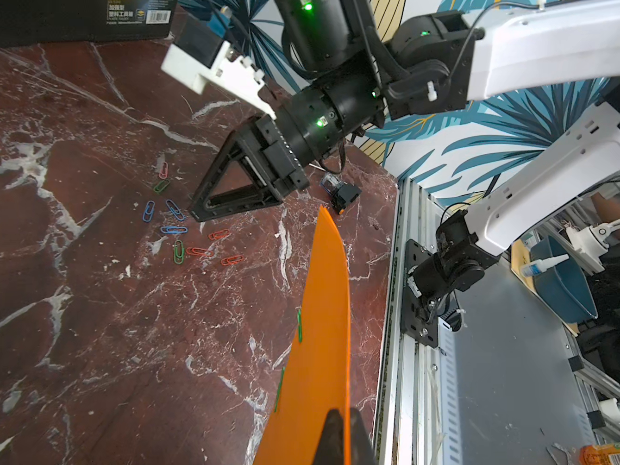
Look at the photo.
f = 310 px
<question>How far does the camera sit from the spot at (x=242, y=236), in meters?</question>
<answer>0.415 m</answer>
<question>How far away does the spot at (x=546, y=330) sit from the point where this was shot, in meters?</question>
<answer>0.689 m</answer>
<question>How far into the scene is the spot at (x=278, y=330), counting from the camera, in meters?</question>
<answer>0.366 m</answer>
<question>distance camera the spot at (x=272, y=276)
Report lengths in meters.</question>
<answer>0.403 m</answer>
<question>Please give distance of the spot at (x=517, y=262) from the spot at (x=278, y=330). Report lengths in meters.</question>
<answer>0.748 m</answer>
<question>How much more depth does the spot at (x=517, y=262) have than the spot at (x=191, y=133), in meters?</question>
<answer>0.329 m</answer>
